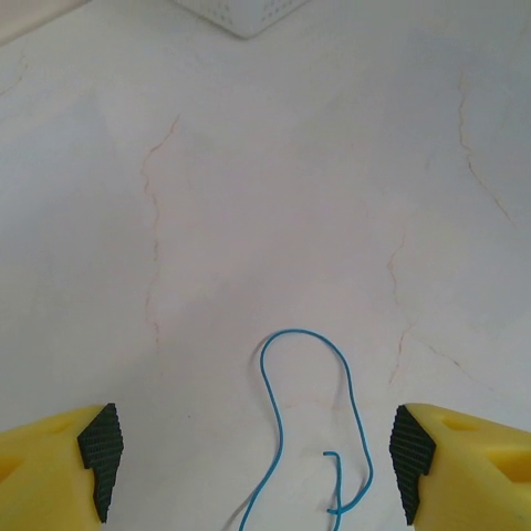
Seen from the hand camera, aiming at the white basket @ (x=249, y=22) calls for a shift up.
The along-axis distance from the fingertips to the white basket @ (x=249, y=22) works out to 0.403 m.
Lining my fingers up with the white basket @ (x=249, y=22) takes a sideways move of 0.004 m left.
